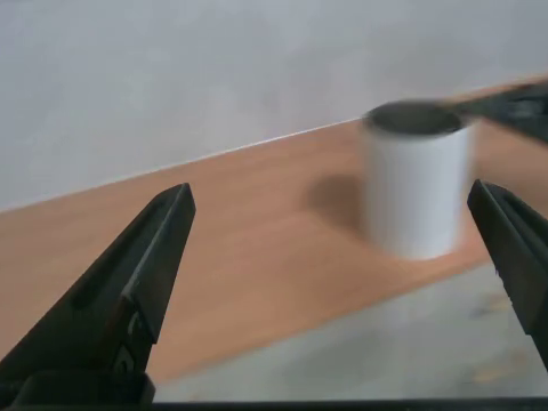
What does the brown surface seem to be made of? It seems to be made of wood or a wood-like material.
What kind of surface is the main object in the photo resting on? It rests on a flat, light brown surface that looks like a wooden board or shelf.
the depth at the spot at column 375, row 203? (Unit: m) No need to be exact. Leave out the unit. 0.52
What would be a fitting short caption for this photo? Blurry white cylinder between dark gripper fingers
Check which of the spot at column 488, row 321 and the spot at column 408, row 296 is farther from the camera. spot at column 488, row 321
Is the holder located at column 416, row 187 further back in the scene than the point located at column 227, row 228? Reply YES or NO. NO
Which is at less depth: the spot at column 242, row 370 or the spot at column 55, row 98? spot at column 242, row 370
